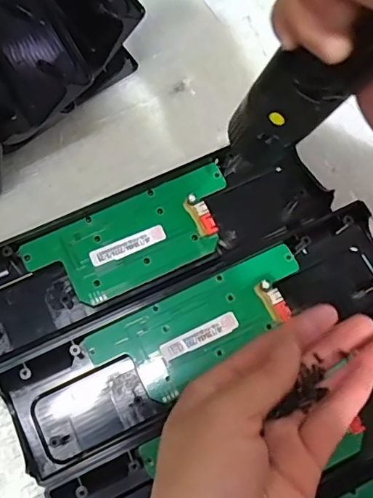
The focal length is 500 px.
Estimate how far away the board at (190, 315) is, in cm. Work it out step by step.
Opposite edges: (94, 364), (299, 265)
Actual size: about 13.7 cm
Apparent size = sqrt((299 - 94)^2 + (364 - 265)^2) = 228 px
Distance from the camera = focal length * actual size / apparent size = 500 * 13.7 / 228 = 30.0 cm
